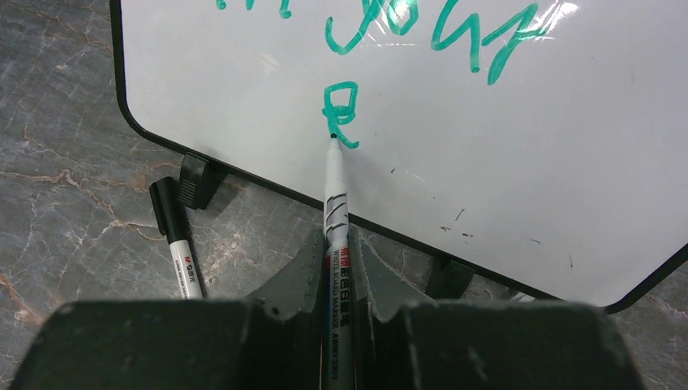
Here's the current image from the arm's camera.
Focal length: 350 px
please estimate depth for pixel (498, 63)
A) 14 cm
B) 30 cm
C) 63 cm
A
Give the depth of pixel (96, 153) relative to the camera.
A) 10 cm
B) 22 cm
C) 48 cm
B
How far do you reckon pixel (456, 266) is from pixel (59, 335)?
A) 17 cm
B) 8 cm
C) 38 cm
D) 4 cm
A
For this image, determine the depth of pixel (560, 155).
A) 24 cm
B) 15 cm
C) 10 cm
B
